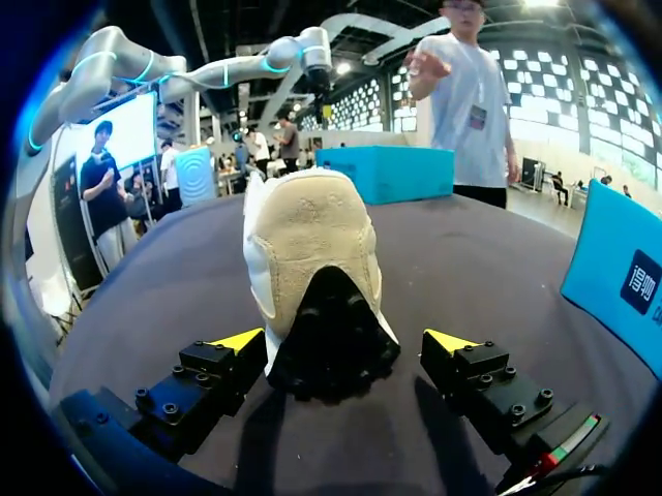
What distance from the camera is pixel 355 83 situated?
214.07 inches

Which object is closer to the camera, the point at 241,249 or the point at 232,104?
the point at 241,249

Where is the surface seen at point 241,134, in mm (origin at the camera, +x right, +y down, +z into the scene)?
(-1696, -1944, 2878)

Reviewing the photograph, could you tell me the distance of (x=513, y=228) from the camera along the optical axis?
34.4 centimetres

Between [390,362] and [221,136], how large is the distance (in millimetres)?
7572

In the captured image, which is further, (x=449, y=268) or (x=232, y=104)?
(x=232, y=104)

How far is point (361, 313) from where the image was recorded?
97 mm

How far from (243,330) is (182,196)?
11.251 ft

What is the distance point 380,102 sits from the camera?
5348 mm

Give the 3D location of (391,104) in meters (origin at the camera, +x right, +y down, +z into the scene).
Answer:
(1.346, -4.365, 5.195)

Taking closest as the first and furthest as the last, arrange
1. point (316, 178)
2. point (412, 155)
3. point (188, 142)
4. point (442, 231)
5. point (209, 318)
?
point (316, 178) → point (209, 318) → point (442, 231) → point (412, 155) → point (188, 142)

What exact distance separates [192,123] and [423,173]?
19.705 ft

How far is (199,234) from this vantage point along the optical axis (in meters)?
0.40

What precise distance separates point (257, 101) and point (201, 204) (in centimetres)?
724.0

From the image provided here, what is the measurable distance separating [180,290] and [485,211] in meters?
0.62

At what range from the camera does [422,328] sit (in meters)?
0.16

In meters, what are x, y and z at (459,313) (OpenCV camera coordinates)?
(0.101, 0.053, 0.169)

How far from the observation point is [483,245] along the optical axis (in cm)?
28.4

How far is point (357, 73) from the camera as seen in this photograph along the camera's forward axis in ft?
16.97

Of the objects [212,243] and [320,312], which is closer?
[320,312]

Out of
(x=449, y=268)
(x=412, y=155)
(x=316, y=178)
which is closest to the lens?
(x=316, y=178)

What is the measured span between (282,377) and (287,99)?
26.014ft

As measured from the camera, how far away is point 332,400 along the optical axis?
11.0 centimetres
